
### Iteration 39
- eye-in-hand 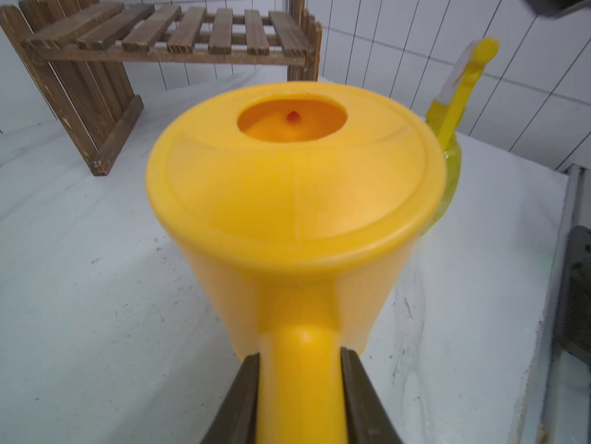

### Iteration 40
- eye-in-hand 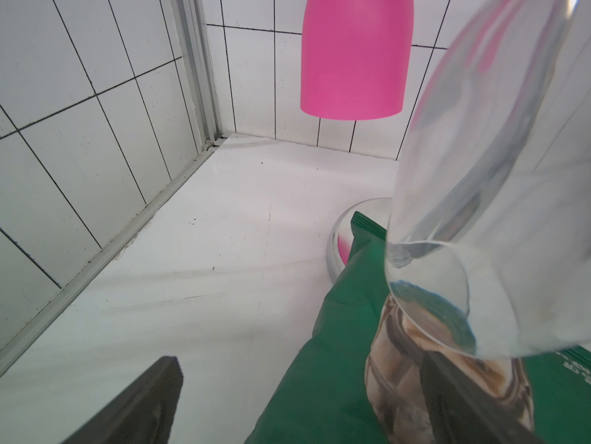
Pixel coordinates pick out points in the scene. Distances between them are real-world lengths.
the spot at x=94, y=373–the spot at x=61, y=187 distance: 194 mm.
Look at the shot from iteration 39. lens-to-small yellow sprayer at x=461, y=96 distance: 191 mm.
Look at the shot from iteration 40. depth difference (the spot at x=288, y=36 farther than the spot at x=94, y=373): 139 mm.
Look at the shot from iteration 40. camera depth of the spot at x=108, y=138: 302 mm.
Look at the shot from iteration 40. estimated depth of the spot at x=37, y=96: 230 mm.
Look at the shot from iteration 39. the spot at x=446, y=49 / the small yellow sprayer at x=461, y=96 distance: 419 mm.
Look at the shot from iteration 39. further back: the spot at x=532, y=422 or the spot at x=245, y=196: The spot at x=532, y=422.
